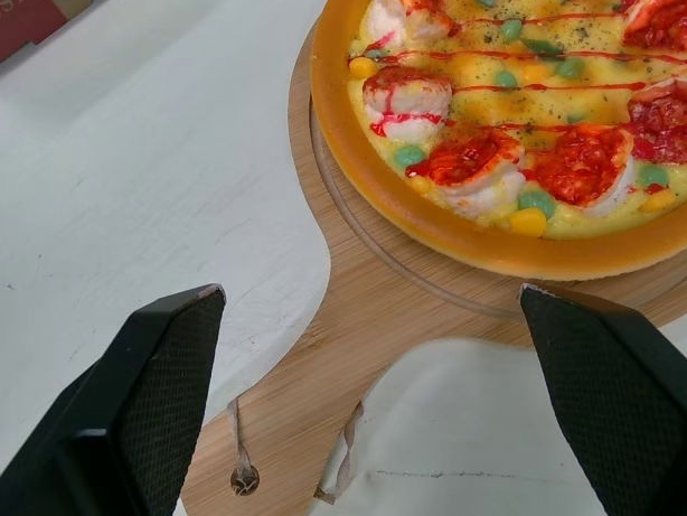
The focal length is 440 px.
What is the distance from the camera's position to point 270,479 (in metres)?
0.145

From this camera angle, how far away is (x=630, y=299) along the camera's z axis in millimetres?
153

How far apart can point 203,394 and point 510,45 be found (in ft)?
0.527

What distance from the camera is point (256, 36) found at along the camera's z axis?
0.205m

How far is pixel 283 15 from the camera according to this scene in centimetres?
20.7

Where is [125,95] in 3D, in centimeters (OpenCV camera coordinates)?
(-10.2, -7.6, 20.2)

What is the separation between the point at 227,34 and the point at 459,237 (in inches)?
5.99

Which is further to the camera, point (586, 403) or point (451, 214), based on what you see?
point (451, 214)

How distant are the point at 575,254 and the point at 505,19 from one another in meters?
0.098

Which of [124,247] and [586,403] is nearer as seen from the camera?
[586,403]

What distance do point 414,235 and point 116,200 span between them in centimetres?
12.9

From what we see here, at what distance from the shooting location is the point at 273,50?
202 millimetres

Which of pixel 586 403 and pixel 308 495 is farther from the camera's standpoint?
pixel 308 495

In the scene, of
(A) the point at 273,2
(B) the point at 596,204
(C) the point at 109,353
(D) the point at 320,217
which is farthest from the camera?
(A) the point at 273,2

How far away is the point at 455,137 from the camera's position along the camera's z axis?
6.03 inches

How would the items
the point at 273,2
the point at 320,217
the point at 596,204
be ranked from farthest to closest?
1. the point at 273,2
2. the point at 320,217
3. the point at 596,204

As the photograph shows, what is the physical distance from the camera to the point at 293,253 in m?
0.174

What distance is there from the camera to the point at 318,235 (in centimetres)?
17.5

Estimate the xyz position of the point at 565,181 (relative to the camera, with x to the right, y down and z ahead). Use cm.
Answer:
(7.2, -2.5, 14.1)

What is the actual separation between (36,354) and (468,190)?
0.572 ft

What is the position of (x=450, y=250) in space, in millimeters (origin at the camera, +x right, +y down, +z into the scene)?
(34, -3, 140)

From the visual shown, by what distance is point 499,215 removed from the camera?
14.4cm

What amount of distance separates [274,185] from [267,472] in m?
0.109
